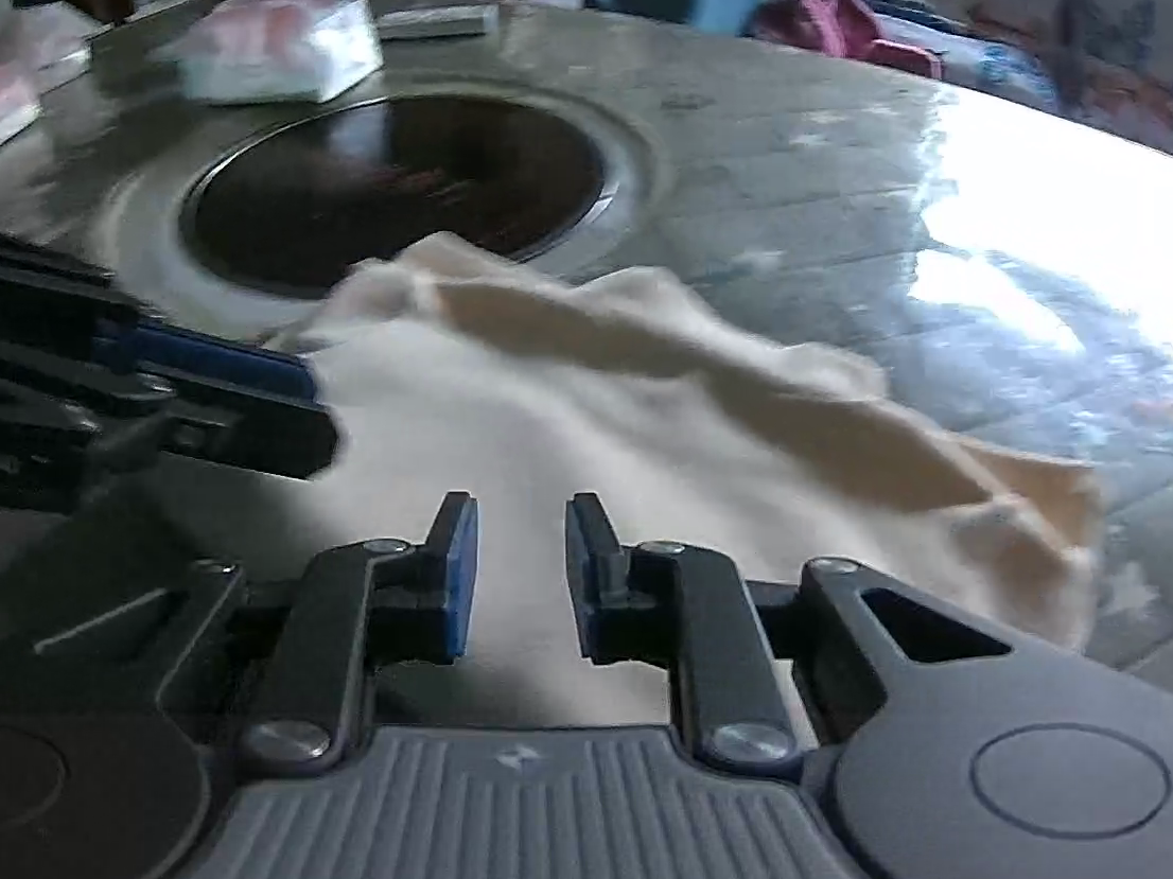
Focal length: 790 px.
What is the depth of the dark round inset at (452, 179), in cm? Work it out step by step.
Real size ≈ 23.6 cm
Opposite edges: (183, 229), (600, 152)
Size in pixels = √((600 - 183)² + (229 - 152)²) = 424 px
Distance = focal length × real size / size in pixels = 790 × 23.6 / 424 = 44.0 cm
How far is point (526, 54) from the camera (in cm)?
58.9
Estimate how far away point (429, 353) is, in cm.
26.4
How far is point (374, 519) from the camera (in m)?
0.210
